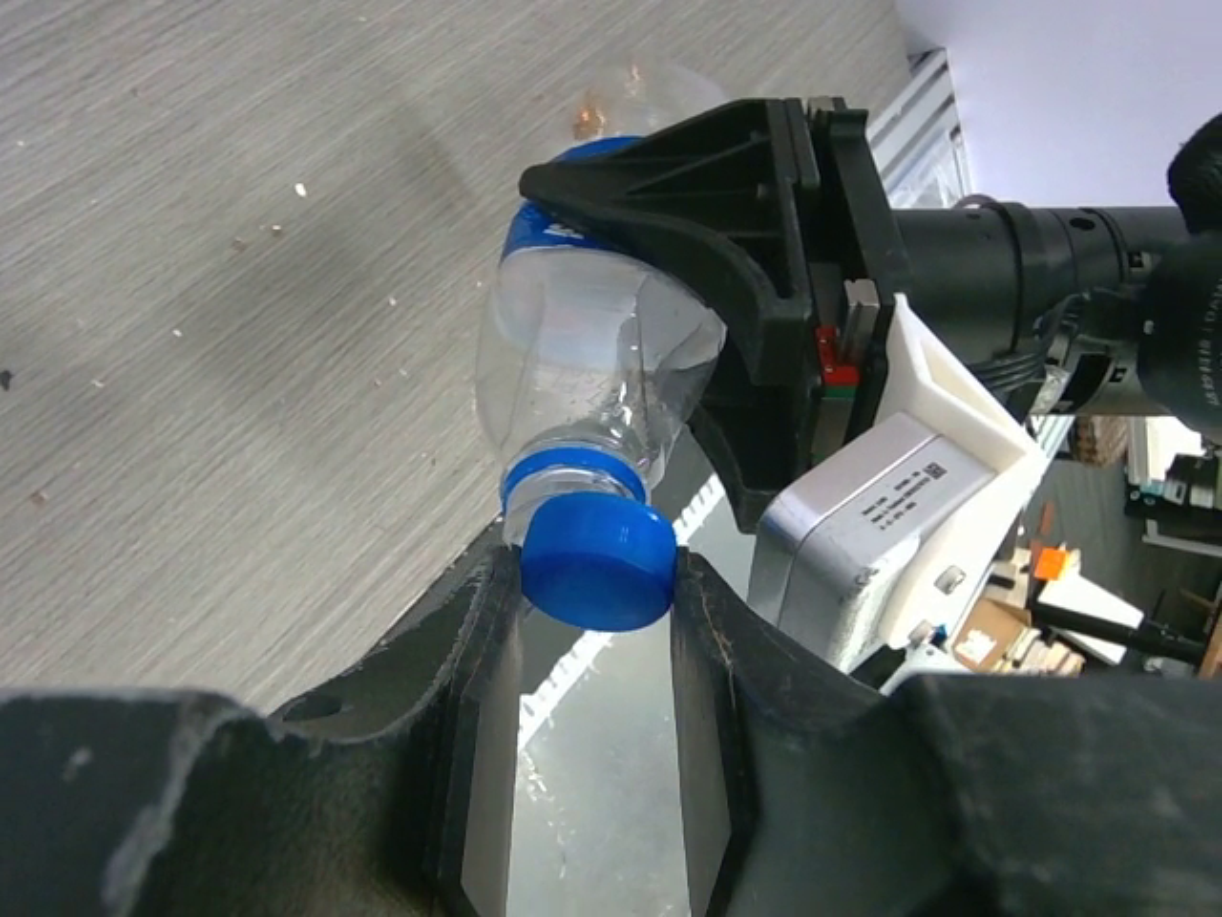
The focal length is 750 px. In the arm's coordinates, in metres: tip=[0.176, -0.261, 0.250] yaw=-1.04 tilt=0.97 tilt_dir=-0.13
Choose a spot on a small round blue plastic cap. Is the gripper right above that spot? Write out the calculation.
Small round blue plastic cap: at (600, 553)
Where the gripper would land: (237, 437)
Offset right in the image ~ -0.013 m (as if seen from straight overhead; perspective puts the point's pixel right of the landing spot)
Offset up in the image ~ 0.006 m (as if seen from straight overhead; perspective puts the point's pixel below the landing spot)
Image right, in the arm's axes = (cos(yaw), sin(yaw)) = (cos(-1.04), sin(-1.04)) = (0.506, -0.862)
Image up, in the arm's axes = (-sin(yaw), cos(yaw)) = (0.862, 0.506)
Move = offset right * image right + offset up * image up = -0.013 * (0.506, -0.862) + 0.006 * (0.862, 0.506) = (-0.001, 0.014) m
New position = tip + move = (0.176, -0.261) + (-0.001, 0.014) = (0.175, -0.247) m
Distance to move = sqrt((-0.001)**2 + 0.014**2) = 0.014 m
Lined up (within 0.02 m)? 0.014 < 0.02, so yes
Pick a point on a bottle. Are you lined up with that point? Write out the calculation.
Bottle: at (600, 348)
Where the gripper would land: (237, 437)
Offset right in the image ~ 0.024 m
Offset up in the image ~ 0.039 m
Image right, in the arm's axes = (cos(yaw), sin(yaw)) = (cos(-1.04), sin(-1.04)) = (0.506, -0.862)
Image up, in the arm's axes = (-sin(yaw), cos(yaw)) = (0.862, 0.506)
Move = offset right * image right + offset up * image up = 0.024 * (0.506, -0.862) + 0.039 * (0.862, 0.506) = (0.046, -0.001) m
New position = tip + move = (0.176, -0.261) + (0.046, -0.001) = (0.222, -0.262) m
Distance to move = sqrt(0.046**2 + (-0.001)**2) = 0.046 m
Lined up (within 0.02 m)? 0.046 >= 0.02, so no
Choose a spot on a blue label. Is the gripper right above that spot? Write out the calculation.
Blue label: at (531, 230)
Where the gripper would land: (237, 437)
Offset right in the image ~ 0.042 m
Offset up in the image ~ 0.073 m
Image right, in the arm's axes = (cos(yaw), sin(yaw)) = (cos(-1.04), sin(-1.04)) = (0.506, -0.862)
Image up, in the arm's axes = (-sin(yaw), cos(yaw)) = (0.862, 0.506)
Move = offset right * image right + offset up * image up = 0.042 * (0.506, -0.862) + 0.073 * (0.862, 0.506) = (0.084, 0.001) m
New position = tip + move = (0.176, -0.261) + (0.084, 0.001) = (0.260, -0.260) m
Distance to move = sqrt(0.084**2 + 0.001**2) = 0.084 m
Lined up (within 0.02 m)? 0.084 >= 0.02, so no
